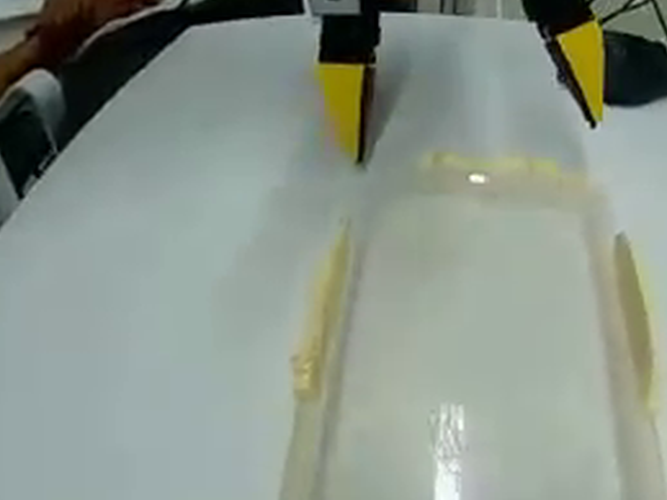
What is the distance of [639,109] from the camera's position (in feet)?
0.965

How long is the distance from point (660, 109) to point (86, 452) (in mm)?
356

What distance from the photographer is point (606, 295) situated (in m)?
0.188

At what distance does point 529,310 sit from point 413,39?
26.3 cm

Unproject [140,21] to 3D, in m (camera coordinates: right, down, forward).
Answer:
(-0.315, -0.365, 0.767)

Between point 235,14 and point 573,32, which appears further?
point 235,14

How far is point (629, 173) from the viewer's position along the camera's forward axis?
9.63 inches

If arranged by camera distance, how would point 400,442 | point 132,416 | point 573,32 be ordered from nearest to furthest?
point 400,442 < point 132,416 < point 573,32

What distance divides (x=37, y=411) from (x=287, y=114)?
204 mm

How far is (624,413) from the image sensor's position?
15.1 cm

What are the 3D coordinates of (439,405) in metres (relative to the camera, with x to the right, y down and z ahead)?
(0.033, 0.049, 0.163)

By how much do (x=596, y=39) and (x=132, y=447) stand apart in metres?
0.235

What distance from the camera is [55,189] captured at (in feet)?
0.961

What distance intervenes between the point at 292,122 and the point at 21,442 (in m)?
0.210

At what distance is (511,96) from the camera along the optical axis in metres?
0.306

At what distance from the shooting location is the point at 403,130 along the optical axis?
284 mm

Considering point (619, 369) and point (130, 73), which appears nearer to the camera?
point (619, 369)

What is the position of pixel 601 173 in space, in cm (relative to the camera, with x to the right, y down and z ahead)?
(12.9, -4.3, 24.5)

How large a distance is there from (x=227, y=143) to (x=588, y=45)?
187 millimetres

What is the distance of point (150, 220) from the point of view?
9.97 inches

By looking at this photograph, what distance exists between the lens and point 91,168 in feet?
0.988

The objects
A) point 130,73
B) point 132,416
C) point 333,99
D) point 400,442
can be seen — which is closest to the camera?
point 400,442

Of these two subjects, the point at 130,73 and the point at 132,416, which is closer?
the point at 132,416
